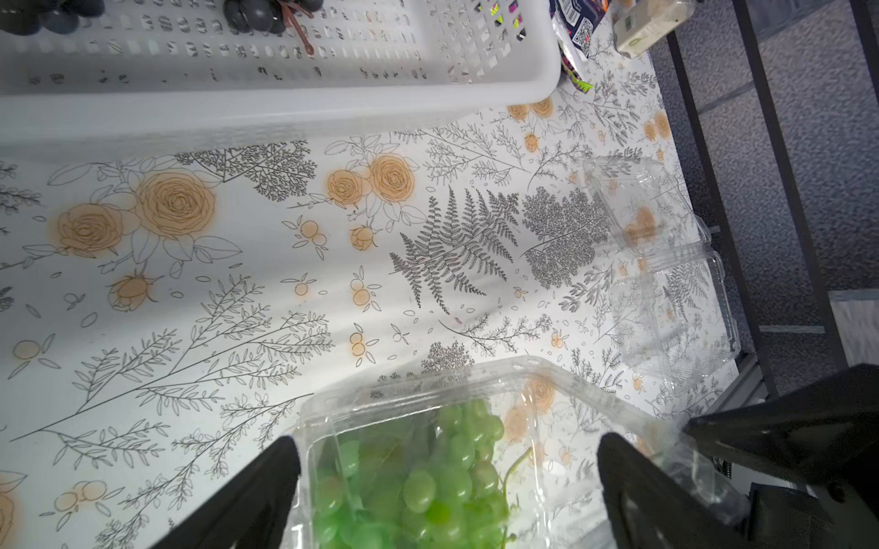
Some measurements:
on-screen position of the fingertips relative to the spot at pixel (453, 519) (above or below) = Above.
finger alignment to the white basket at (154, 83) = Left: 18.3 cm / up: 10.0 cm.
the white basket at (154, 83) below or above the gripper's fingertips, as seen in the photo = Above.
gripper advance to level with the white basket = 16.1 cm.
